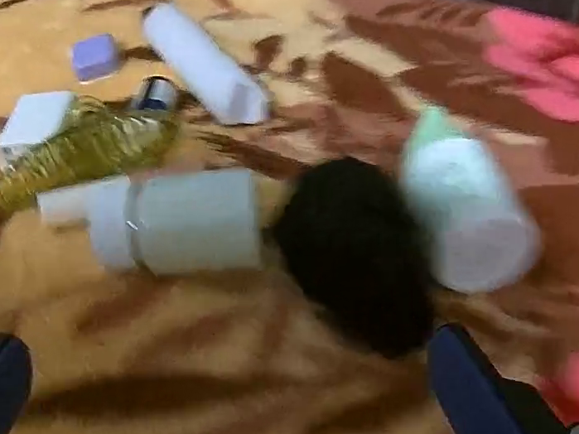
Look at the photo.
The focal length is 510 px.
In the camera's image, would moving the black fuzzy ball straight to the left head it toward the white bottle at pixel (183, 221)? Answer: yes
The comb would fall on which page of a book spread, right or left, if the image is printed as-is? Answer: left
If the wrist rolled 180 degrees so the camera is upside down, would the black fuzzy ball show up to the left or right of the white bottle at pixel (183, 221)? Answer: left
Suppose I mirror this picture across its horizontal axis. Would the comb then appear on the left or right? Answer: left
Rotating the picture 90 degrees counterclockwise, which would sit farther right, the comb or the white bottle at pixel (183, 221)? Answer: the white bottle
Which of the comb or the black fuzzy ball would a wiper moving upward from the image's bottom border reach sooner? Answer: the black fuzzy ball
